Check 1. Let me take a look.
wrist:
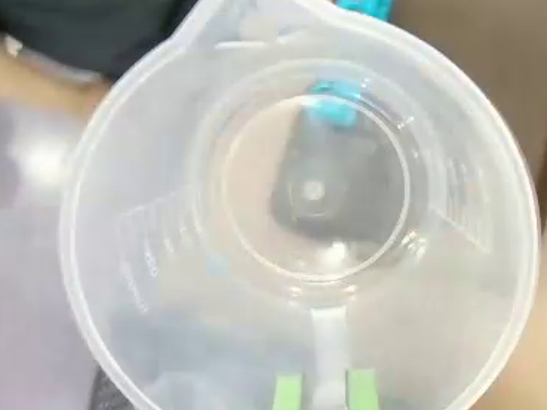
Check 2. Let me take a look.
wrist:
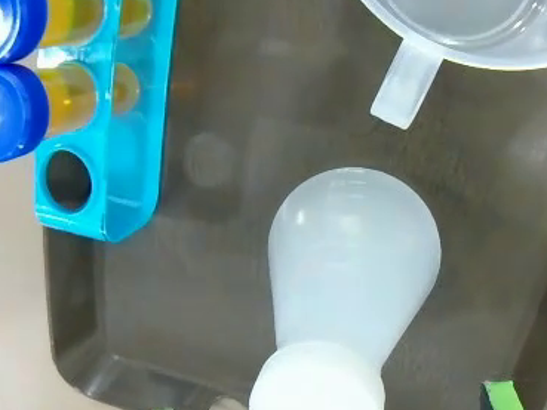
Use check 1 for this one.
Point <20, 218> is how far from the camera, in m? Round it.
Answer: 1.9
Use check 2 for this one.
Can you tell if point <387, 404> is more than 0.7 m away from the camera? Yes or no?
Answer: No
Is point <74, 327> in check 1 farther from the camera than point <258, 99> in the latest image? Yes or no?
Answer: Yes
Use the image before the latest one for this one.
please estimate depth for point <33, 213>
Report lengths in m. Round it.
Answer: 1.9
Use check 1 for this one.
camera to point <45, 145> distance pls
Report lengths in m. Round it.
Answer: 1.9
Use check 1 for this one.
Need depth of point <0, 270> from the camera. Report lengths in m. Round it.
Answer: 1.9
